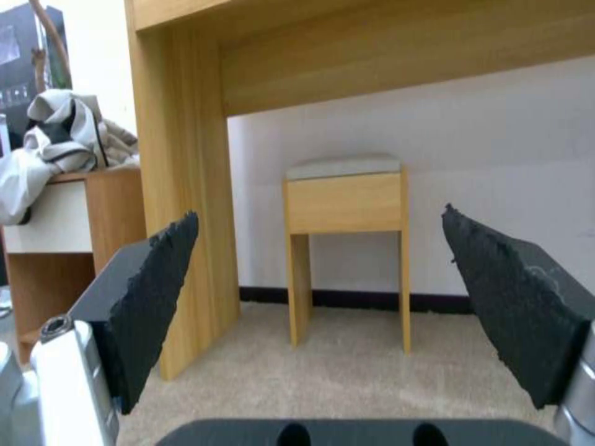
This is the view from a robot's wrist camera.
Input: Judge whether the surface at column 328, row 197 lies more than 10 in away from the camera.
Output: yes
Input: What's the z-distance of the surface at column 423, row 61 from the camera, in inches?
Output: Roughly 33.9 in from the viewpoint.
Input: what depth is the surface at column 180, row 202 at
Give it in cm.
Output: 86.0 cm or so.
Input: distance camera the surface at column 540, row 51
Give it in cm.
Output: Around 77.4 cm.
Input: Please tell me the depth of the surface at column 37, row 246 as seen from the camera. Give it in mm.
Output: Depth: 852 mm.
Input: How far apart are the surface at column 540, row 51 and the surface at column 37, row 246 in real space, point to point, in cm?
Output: 142.0 cm or so.
